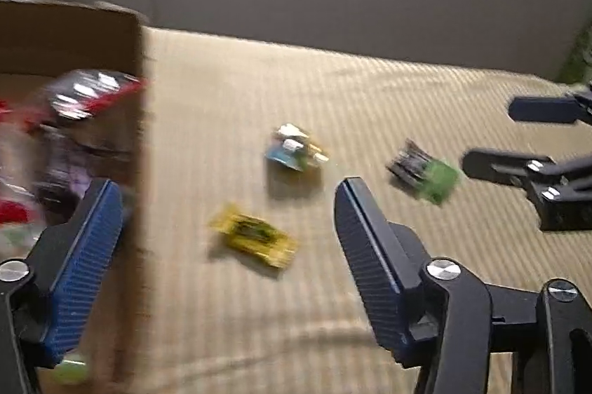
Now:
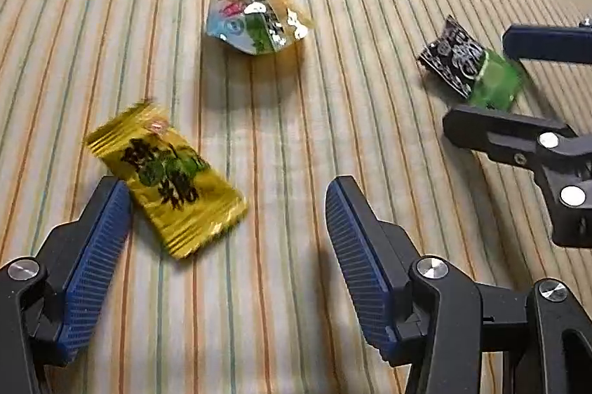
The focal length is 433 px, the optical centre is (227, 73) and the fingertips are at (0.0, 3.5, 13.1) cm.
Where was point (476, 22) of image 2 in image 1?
[428, 142]
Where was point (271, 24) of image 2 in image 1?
[304, 153]
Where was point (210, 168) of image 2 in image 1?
[278, 228]
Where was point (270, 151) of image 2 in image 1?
[308, 219]
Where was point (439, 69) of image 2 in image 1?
[401, 173]
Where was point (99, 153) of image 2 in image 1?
[220, 228]
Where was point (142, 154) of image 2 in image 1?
[243, 225]
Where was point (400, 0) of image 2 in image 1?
[378, 132]
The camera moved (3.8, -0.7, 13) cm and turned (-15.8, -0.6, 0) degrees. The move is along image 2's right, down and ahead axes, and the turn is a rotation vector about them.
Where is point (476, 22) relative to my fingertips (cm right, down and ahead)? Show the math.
In image 1: (428, 142)
Lens distortion: too large to triangulate
Estimated depth: about 20.8 cm
Right of the camera: about 13.6 cm
Down from the camera: about -2.8 cm
From the fingertips = (right, down, depth) - fingertips = (13.6, -2.8, 20.8) - (0.0, 3.5, 13.1) = (13.6, -6.3, 7.7) cm
Between the fingers? no
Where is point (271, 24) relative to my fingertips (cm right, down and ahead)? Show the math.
In image 1: (304, 153)
Lens distortion: small
Without the rotation = (304, 153) rotated by (15.8, 0.6, 0) degrees = (308, 33)
Disparity in x = 308 - 271 = 37 px
Pixels from centre = 308 - 227 = 81 px
Depth = (focal length * move right - pixels from centre * move ahead) / disparity = (433 * 3.8 - 81 * 13) / 37 = (1645.4 - 1053) / 37 = 592.4 / 37 = 16.0 cm
Right of the camera = (x - centre x) * depth / focal length = (271 - 227) * 16.0 / 433 = 1.6 cm
Down from the camera = (y - centre y) * depth / focal length = (24 - 73) * 16.0 / 433 = -1.8 cm
From the fingertips = (right, down, depth) - fingertips = (1.6, -1.8, 16.0) - (0.0, 3.5, 13.1) = (1.6, -5.3, 2.9) cm
Between the fingers? no
